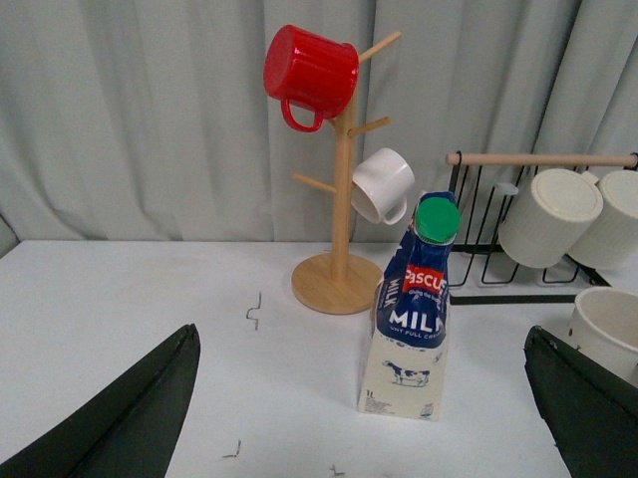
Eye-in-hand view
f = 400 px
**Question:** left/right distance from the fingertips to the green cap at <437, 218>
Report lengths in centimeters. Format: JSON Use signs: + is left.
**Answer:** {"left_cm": -7.1}

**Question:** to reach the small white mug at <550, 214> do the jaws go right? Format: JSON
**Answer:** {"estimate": true}

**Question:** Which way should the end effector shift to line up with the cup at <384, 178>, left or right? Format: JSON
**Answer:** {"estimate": "right"}

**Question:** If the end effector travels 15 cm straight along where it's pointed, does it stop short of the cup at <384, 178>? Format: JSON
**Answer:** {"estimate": true}

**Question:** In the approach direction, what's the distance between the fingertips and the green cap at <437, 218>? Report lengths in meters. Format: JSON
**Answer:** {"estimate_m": 0.164}

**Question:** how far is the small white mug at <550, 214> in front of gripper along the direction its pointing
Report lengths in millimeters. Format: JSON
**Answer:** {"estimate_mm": 298}

